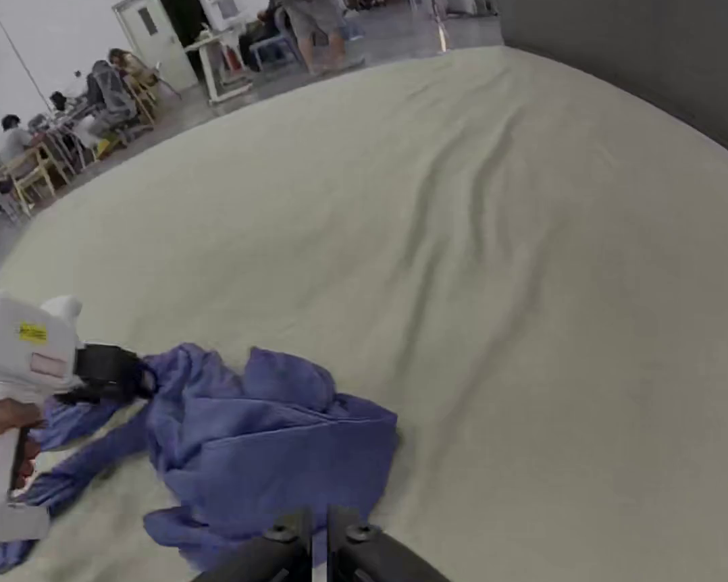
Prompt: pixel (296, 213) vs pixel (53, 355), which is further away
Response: pixel (296, 213)

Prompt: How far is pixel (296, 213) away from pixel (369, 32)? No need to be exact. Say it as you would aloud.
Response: six hundred forty-four centimetres

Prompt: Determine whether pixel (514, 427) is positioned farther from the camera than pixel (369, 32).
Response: no

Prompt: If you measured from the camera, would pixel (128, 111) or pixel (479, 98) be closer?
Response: pixel (479, 98)

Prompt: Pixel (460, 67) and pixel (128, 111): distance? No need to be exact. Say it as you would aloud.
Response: four hundred thirty-four centimetres

